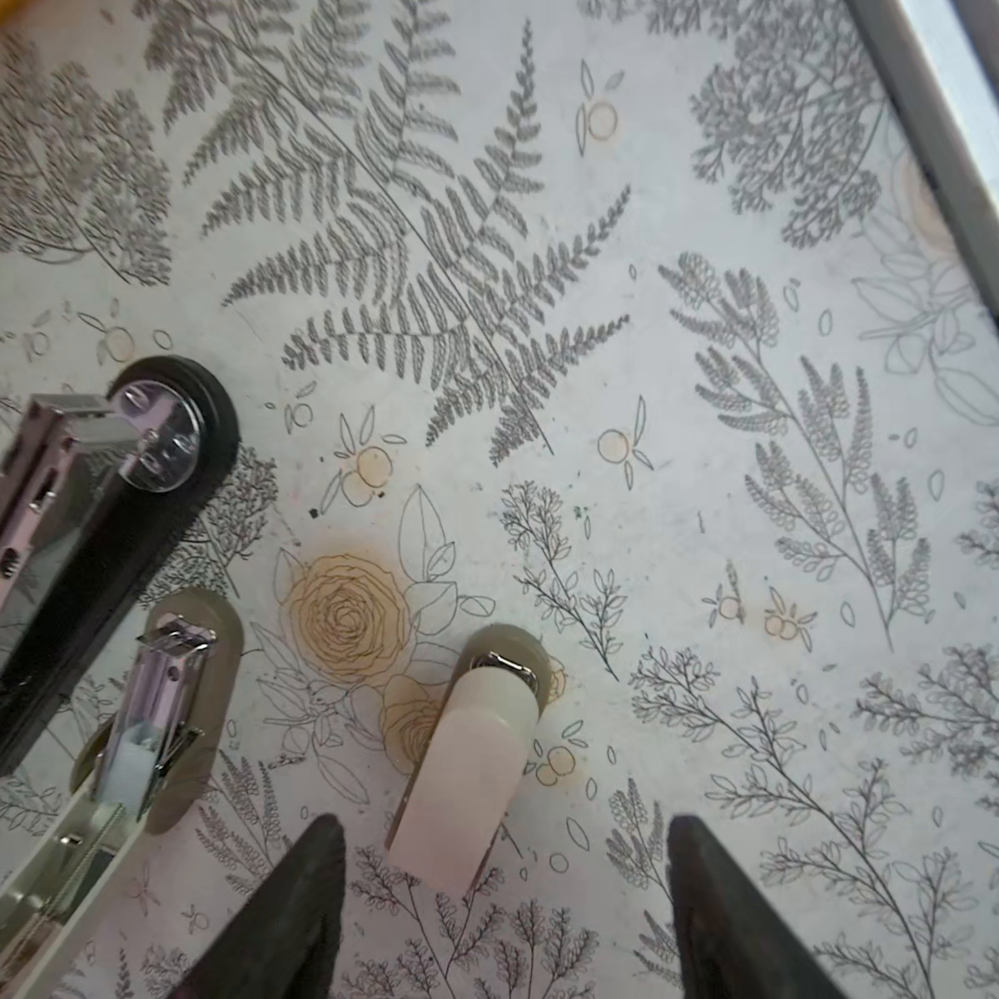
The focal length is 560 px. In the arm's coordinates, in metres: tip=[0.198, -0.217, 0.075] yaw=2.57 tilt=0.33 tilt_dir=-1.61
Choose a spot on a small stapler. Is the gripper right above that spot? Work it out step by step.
Small stapler: pixel (461, 762)
Going straight down, the gripper lands at: (530, 736)
Error right in the picture ≈ -0.016 m
Error up in the picture ≈ -0.005 m
Picture right, in the arm's axes = (cos(yaw), sin(yaw)) = (cos(2.57), sin(2.57)) = (-0.841, 0.541)
Picture up, in the arm's axes = (-sin(yaw), cos(yaw)) = (-0.541, -0.841)
Move = error right × picture right + error up × picture up = -0.016 × (-0.841, 0.541) + (-0.005) × (-0.541, -0.841) = (0.016, -0.004) m
New position = tip + move = (0.198, -0.217) + (0.016, -0.004) = (0.214, -0.221) m
Distance to move = √(0.016² + (-0.004)²) = 0.016 m
Lined up (within 0.02 m)? 0.016 < 0.02, so yes
